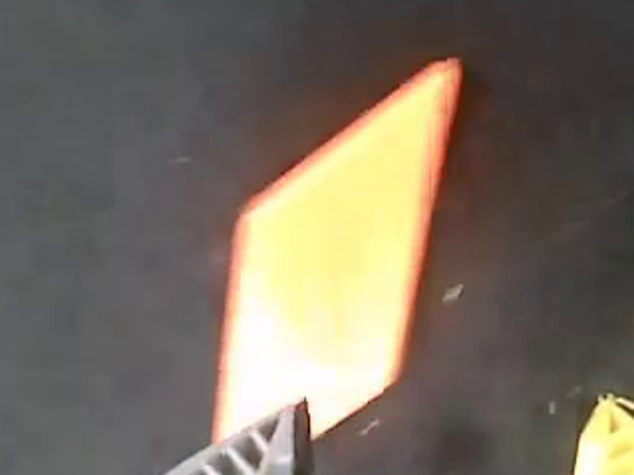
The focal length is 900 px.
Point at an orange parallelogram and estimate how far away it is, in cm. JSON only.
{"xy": [332, 255], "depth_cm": 14.8}
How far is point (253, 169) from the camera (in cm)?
14.4
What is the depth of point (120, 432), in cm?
16.6
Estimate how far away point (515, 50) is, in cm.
13.2
